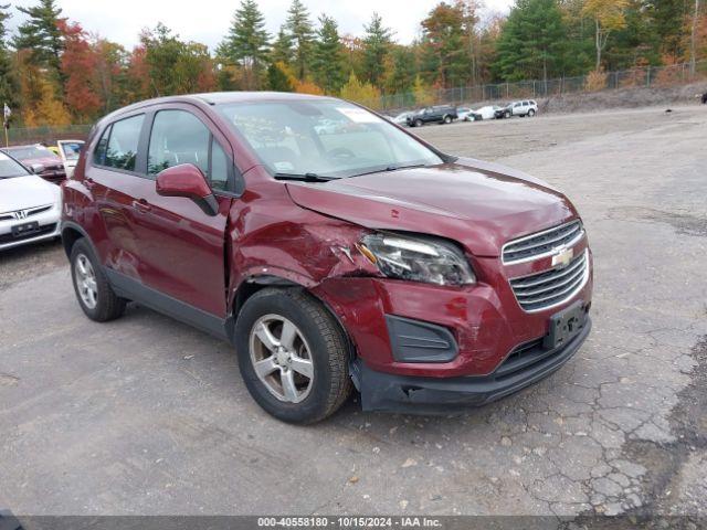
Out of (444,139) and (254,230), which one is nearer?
(254,230)

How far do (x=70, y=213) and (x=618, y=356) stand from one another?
4542 mm

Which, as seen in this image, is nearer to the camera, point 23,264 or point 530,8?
point 23,264

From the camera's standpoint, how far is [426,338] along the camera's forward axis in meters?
2.74

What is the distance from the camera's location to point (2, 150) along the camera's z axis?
11.2 metres

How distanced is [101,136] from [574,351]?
4.12 m

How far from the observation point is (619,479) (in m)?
2.74

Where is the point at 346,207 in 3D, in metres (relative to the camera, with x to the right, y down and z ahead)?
(-0.04, -0.29, 2.94)

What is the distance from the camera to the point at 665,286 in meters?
5.23

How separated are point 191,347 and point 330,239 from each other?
2154mm

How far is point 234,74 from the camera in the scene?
7738cm

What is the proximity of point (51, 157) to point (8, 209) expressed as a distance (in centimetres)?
726

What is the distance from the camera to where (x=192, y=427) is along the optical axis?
3.41 meters

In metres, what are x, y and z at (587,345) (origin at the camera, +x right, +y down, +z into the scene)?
(1.64, 0.56, 4.16)

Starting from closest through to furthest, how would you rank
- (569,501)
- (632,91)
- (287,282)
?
(569,501)
(287,282)
(632,91)

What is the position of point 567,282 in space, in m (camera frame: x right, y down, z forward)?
(1.13, 0.09, 3.14)

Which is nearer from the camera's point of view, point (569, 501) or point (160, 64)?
point (569, 501)

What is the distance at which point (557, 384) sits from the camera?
3625 millimetres

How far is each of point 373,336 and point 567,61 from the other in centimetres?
7496

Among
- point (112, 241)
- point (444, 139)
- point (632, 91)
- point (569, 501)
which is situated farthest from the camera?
point (632, 91)

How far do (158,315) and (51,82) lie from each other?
71535 millimetres

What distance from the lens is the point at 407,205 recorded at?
289cm

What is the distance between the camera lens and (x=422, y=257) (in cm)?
276
